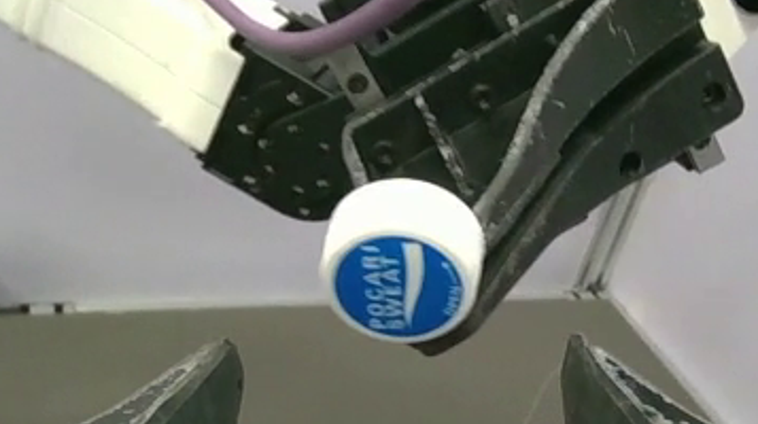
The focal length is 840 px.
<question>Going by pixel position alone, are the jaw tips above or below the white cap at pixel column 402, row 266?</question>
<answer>In the photo, the jaw tips are below the white cap at pixel column 402, row 266.</answer>
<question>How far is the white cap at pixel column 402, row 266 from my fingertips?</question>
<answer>Around 18 mm, I'd say.</answer>
